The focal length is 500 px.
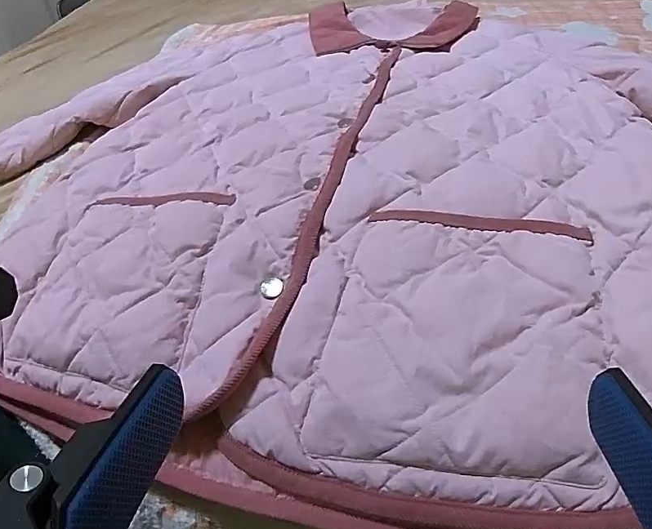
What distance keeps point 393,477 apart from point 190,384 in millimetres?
117

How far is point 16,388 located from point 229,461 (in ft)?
0.539

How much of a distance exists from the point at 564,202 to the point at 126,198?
0.337 meters

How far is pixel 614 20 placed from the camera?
0.641 m

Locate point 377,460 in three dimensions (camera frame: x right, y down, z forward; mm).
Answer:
(22, 92, 220)

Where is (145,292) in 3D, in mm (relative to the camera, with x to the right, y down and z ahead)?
(-116, 19, 307)

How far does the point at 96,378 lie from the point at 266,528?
13.1 centimetres

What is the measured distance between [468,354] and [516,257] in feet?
0.240

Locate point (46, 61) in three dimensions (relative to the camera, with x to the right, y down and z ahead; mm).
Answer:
(-739, -502, 1075)

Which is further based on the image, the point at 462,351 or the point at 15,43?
the point at 15,43

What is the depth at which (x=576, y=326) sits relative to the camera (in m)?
0.231

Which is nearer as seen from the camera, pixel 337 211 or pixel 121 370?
pixel 121 370

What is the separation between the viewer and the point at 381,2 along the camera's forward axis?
84.3 cm

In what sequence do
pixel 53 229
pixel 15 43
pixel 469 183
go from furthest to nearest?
pixel 15 43
pixel 53 229
pixel 469 183

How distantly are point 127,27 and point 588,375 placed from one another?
1286 millimetres

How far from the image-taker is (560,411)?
0.667ft

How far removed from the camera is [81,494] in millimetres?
76

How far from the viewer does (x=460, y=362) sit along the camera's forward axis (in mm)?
232

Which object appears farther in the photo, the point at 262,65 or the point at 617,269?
the point at 262,65

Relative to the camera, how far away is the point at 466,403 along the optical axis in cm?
21.7

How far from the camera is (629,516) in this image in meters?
0.171

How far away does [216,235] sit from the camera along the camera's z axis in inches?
13.19

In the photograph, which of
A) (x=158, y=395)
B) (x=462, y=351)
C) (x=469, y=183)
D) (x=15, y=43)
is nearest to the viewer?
(x=158, y=395)
